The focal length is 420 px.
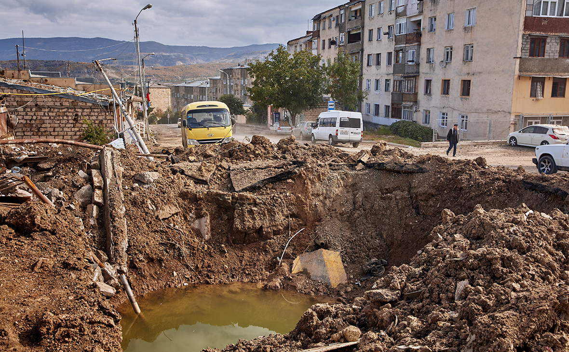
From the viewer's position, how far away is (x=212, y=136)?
1823 centimetres

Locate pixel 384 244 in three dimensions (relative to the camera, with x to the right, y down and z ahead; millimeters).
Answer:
(2523, 1732, 10469)

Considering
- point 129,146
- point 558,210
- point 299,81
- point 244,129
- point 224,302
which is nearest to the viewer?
point 558,210

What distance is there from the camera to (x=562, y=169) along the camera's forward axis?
14.7 meters

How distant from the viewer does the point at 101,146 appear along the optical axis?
1147cm

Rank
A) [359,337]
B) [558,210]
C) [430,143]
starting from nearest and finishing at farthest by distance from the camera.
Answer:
[359,337] → [558,210] → [430,143]

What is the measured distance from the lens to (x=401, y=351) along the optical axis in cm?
484

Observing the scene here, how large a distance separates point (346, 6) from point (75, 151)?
40946mm

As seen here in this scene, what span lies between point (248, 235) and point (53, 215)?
4.37 meters

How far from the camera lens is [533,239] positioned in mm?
6324

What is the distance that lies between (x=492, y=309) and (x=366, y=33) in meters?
42.0

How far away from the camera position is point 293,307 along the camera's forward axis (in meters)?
9.07

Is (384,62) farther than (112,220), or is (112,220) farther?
(384,62)

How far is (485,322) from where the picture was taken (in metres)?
4.57

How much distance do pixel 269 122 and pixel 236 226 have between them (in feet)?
126

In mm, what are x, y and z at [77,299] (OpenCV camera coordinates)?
(-3345, 1990, 6707)

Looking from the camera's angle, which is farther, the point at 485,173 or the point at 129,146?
the point at 129,146

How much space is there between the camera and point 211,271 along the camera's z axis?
10062 millimetres

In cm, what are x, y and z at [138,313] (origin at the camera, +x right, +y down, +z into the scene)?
(-300, 282, 852)

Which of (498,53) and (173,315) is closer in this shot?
(173,315)

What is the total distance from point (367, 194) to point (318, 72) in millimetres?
26196

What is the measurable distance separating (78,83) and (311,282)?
90.8 feet

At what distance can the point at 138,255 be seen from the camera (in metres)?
9.48
